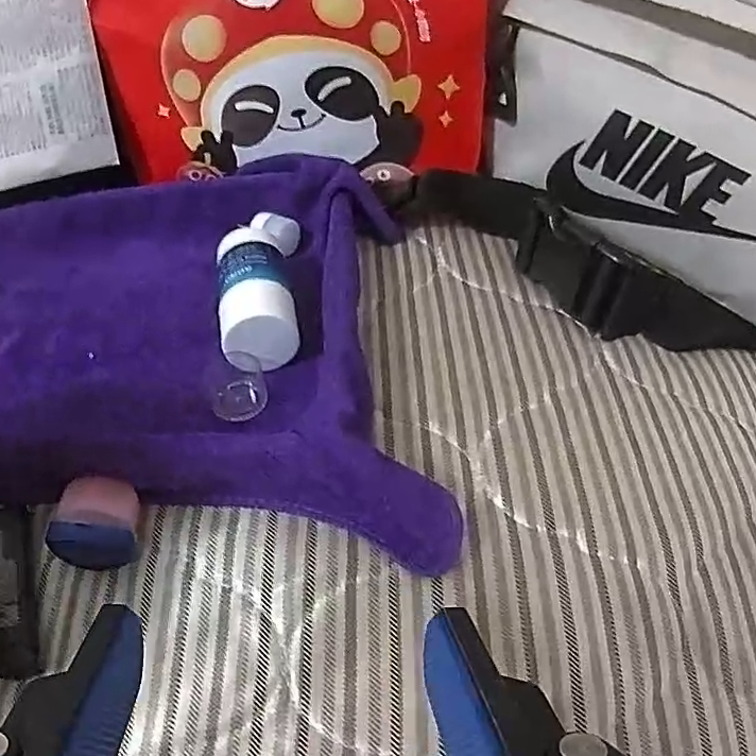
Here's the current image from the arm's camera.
width of the bottle near (255,299) in scene (m) ... 0.033
depth reading for the white Nike bag near (733,113) (m) ... 0.226
closer one (the purple towel near (89,353), the bottle near (255,299)) ... bottle
